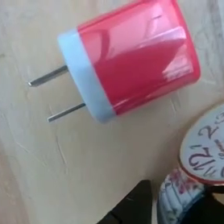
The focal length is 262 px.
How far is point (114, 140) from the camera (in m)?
0.103
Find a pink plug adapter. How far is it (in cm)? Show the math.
Location: (122, 56)
Edge pixels: (92, 20), (132, 109)
Apparent size = √((132 − 92)² + (109 − 20)²) = 98 px
True size ≈ 2.6 cm
Distance from the camera = focal length × true size / apparent size = 262 × 2.6 / 98 = 7.0 cm
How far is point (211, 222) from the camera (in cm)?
6.9
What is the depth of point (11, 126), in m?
0.103
